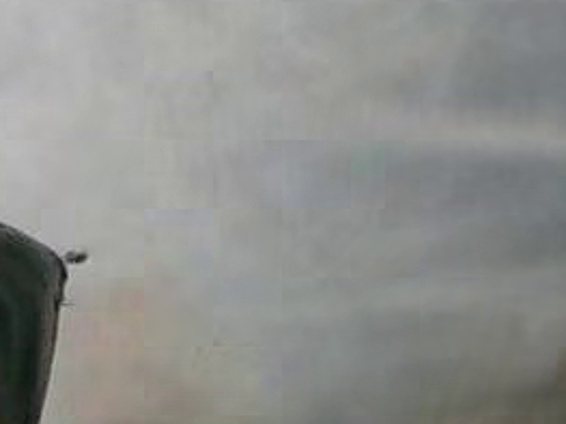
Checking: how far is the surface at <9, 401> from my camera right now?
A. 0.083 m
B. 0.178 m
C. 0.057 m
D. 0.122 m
A
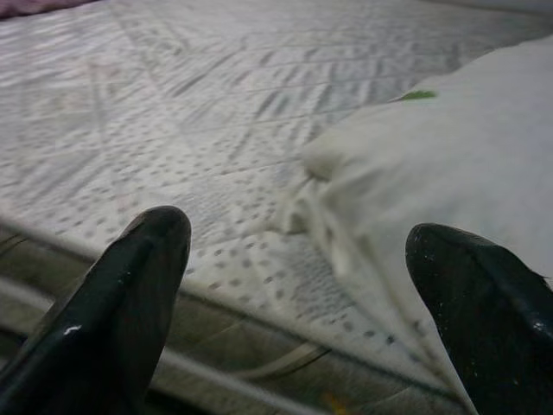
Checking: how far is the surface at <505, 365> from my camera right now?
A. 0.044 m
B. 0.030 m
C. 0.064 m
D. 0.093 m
C
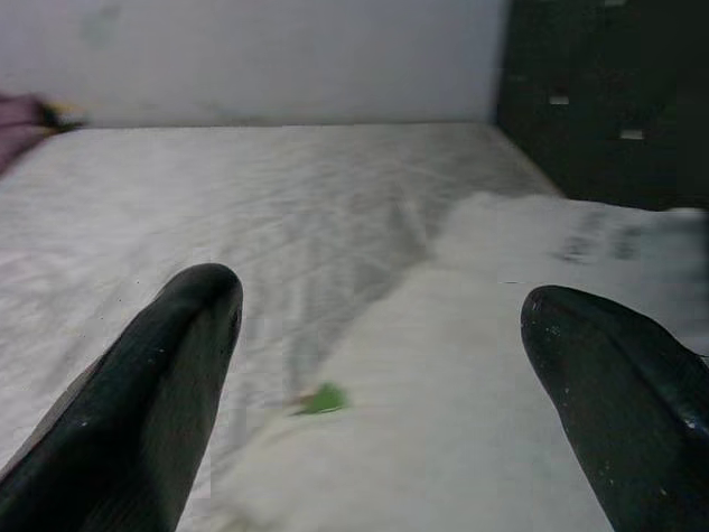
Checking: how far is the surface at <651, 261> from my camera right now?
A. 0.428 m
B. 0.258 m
A
